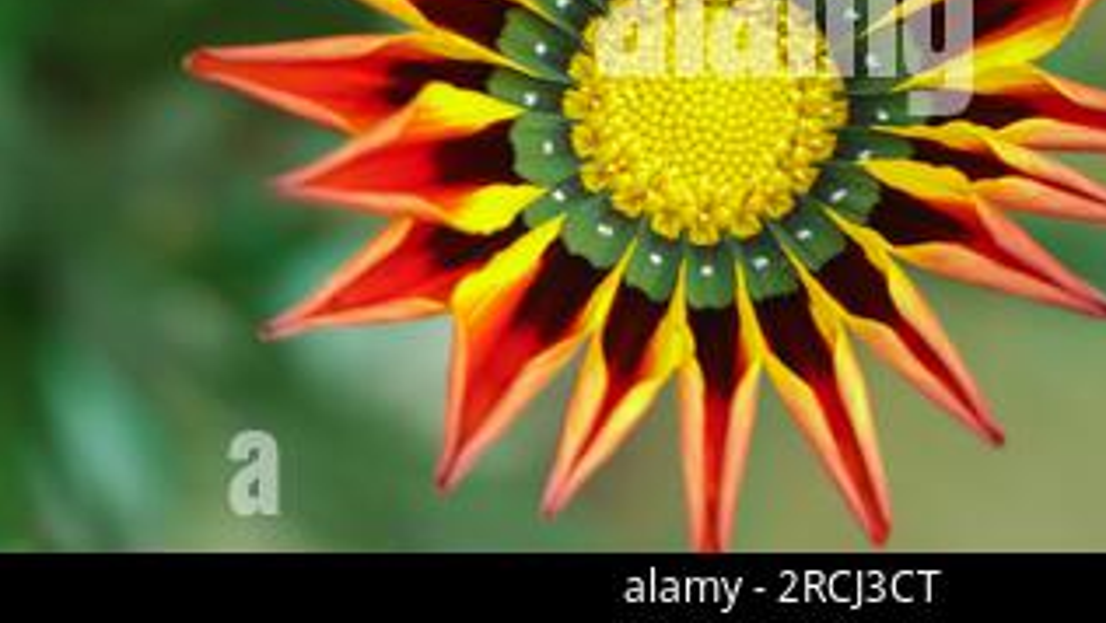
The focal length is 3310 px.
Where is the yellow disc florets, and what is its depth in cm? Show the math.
Pixel: (705, 106)
Opposite edges: (565, 106), (845, 106)
Span in pixels = 845 - 565 = 280 px
Physical span ~ 2.2 cm
Depth = focal length * physical span / span in pixels = 3310 * 2.2 / 280 = 26.0 cm
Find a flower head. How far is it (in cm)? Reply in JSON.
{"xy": [701, 68], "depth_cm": 25.7}
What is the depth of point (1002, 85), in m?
0.24
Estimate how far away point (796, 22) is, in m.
0.26
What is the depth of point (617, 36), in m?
0.26
